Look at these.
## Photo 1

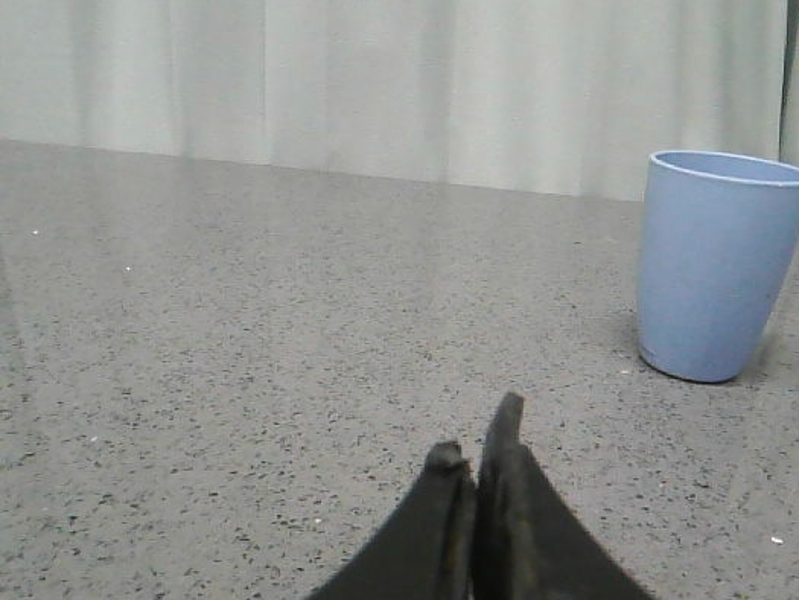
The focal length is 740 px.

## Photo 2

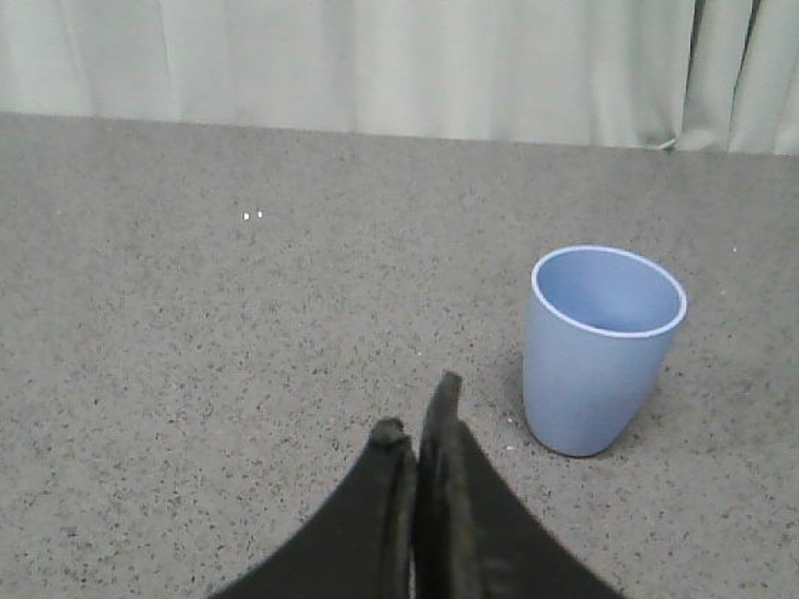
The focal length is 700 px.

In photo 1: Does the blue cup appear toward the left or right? Right
